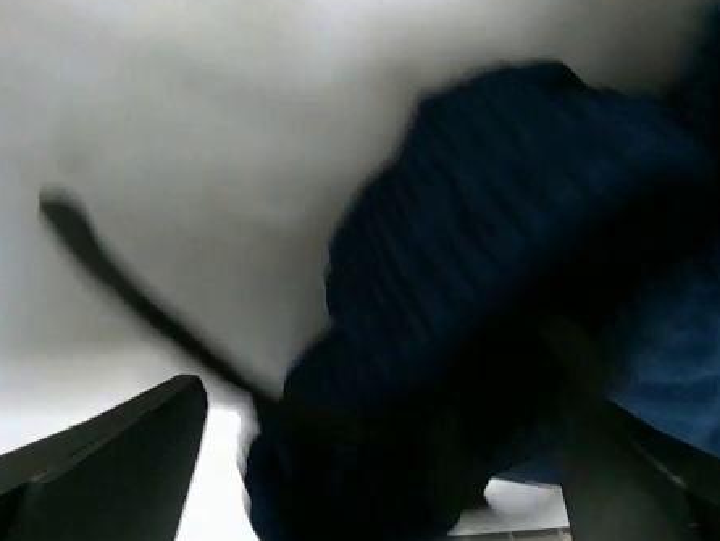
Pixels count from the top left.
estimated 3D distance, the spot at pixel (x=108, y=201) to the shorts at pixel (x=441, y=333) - 6.7 cm.
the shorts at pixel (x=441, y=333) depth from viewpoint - 11.4 cm.
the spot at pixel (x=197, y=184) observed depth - 12.4 cm.
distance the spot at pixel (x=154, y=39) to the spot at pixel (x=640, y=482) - 9.9 cm.
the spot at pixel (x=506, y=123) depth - 11.4 cm.
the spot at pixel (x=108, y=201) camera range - 12.2 cm.
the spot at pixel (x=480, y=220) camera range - 11.1 cm.
